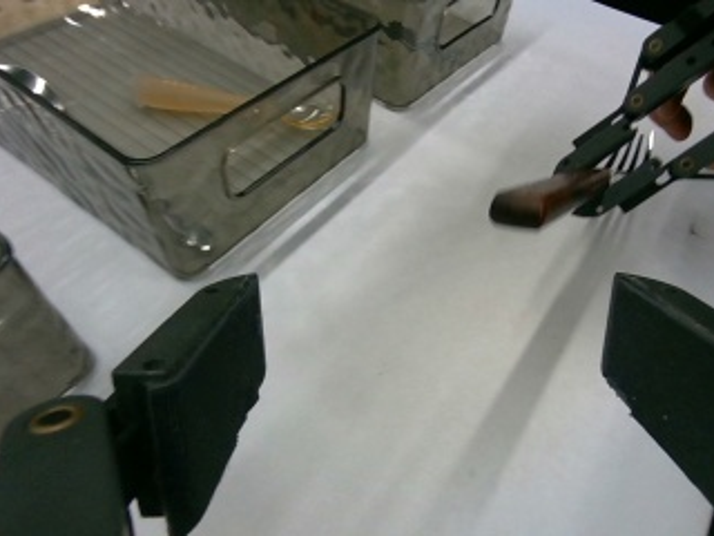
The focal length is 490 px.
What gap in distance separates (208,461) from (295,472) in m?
0.126

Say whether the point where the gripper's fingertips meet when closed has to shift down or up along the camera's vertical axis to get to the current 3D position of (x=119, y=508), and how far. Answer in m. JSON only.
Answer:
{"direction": "down", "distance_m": 0.016}

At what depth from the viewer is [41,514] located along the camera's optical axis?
0.049 meters

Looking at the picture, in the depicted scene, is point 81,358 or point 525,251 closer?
point 81,358

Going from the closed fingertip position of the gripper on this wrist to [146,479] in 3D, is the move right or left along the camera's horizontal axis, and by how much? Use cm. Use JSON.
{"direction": "left", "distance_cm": 4.8}

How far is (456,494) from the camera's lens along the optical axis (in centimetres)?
18.9

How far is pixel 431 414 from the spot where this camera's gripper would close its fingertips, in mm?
111

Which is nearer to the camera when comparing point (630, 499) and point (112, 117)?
point (630, 499)

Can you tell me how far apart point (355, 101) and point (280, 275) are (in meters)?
0.107

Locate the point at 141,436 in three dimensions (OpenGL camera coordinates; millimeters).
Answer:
(-29, -23, -67)

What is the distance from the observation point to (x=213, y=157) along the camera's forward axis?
8.10 inches

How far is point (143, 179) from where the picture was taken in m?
0.187

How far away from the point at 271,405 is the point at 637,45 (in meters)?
0.435

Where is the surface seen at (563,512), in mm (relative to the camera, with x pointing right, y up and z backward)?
(82, -97, -185)

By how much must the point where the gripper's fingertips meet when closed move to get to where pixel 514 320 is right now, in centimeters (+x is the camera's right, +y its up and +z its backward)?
(6.0, -1.9, -12.5)

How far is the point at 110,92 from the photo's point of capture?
0.326 meters

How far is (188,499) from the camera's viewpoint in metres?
0.071

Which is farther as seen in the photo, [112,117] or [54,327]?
[112,117]

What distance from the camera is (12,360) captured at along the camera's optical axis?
175 millimetres

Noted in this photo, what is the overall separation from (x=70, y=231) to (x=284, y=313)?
0.122m

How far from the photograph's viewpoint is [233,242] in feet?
0.826

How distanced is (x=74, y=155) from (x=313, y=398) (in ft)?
0.480

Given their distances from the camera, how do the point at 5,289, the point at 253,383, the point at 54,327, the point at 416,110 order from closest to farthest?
the point at 253,383 < the point at 5,289 < the point at 54,327 < the point at 416,110

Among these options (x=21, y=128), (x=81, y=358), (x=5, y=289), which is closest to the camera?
(x=5, y=289)

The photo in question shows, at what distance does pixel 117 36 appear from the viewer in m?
0.365

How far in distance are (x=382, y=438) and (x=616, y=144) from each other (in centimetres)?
16.1

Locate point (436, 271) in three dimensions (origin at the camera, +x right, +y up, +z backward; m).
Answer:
(0.042, -0.002, -0.254)
